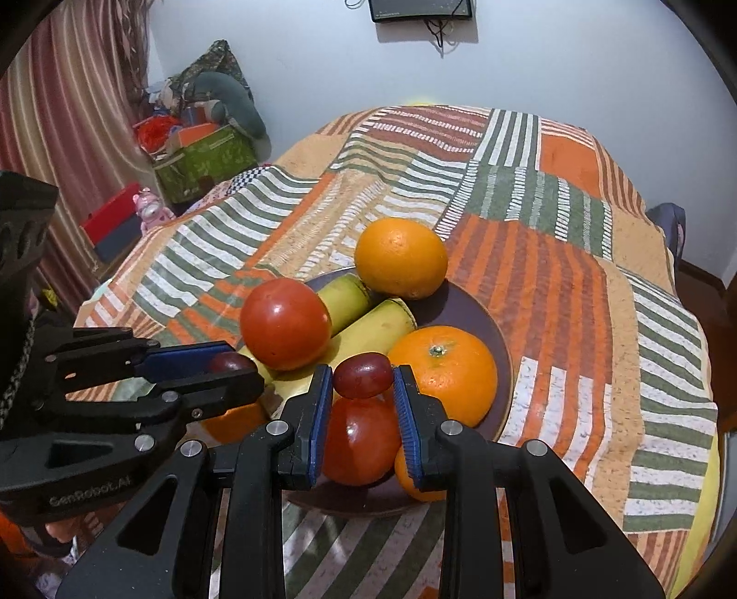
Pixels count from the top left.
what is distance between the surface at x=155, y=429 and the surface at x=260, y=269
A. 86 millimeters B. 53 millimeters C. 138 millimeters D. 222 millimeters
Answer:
D
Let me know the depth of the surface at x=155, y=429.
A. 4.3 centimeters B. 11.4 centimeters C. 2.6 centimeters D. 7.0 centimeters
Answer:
D
